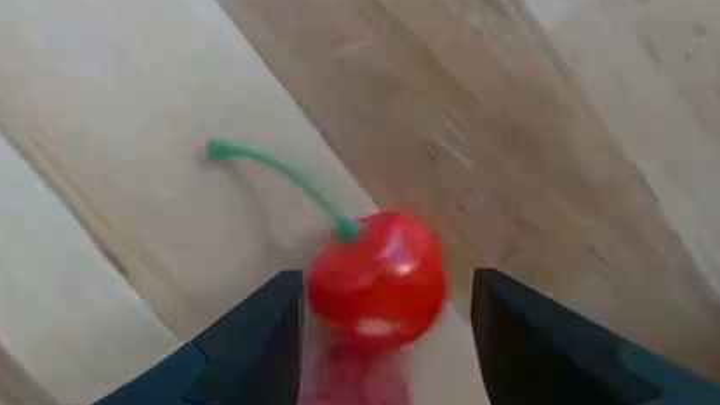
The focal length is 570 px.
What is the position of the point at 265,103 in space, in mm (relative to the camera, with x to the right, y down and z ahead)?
(-18, -19, 109)

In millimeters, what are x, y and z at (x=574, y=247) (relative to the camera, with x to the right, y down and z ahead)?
(43, 9, 116)

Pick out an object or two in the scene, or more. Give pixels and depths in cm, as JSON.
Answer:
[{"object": "small red cherry", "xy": [376, 280], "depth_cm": 10.5}]

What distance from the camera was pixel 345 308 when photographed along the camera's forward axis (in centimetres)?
10.7

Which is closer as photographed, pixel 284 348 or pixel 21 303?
pixel 284 348

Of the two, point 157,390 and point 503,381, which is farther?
point 503,381

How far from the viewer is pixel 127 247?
118mm

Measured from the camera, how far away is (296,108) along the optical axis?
0.11 m

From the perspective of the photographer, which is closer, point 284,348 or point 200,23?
point 284,348

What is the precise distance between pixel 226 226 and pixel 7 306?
5.5 cm

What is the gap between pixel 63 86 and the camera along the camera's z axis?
0.11 meters

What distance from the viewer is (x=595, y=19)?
0.10m

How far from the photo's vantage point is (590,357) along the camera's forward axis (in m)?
0.07

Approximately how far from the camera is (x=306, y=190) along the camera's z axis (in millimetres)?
114

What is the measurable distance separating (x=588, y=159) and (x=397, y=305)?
0.152 feet

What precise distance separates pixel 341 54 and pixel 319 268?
0.04 m

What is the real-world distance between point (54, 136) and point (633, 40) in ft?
0.37

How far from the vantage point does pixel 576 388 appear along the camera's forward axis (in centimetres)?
6.9
